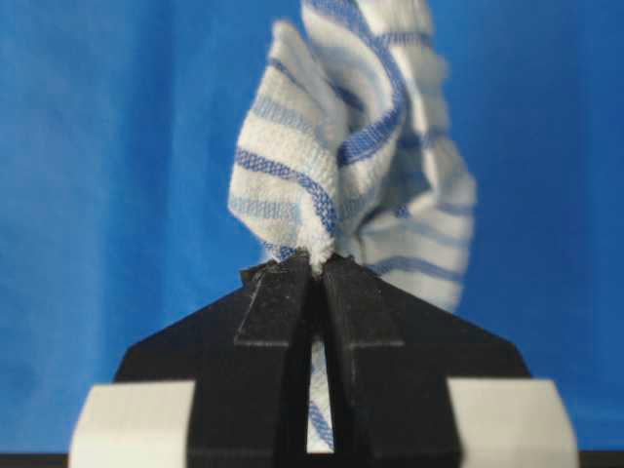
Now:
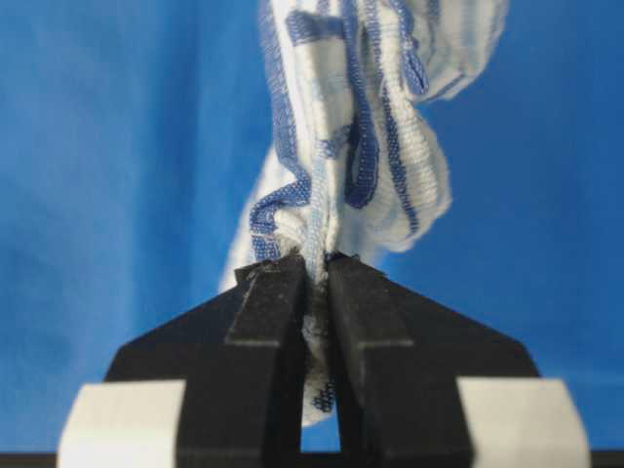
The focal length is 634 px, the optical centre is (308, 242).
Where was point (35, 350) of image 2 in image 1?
out of view
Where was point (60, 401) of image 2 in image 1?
[17, 443]
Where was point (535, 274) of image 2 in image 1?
[515, 309]
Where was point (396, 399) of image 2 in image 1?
on the gripper
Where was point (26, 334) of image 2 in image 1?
out of view
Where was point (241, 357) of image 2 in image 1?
on the gripper
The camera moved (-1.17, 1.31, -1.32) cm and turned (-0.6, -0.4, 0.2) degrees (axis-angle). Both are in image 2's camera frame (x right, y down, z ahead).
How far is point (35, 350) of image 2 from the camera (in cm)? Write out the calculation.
In image 1: out of view, so can't triangulate
Depth ≈ 30.6 cm
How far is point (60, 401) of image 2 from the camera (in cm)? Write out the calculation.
In image 1: (17, 443)
Lens distortion: small
Corrected for the turn = (17, 443) rotated by (0.6, 0.4, -0.2) degrees = (24, 436)
Shift in x = 24 - 60 = -36 px
Pixels from centre = 24 - 308 = -284 px
Depth = (focal length × move right - pixels from centre × move ahead) / shift = (634 × (-1.17) - (-284) × (-1.32)) / (-36) = (-741.78 - 374.88) / (-36) = -1116.66 / (-36) = 31.0 cm
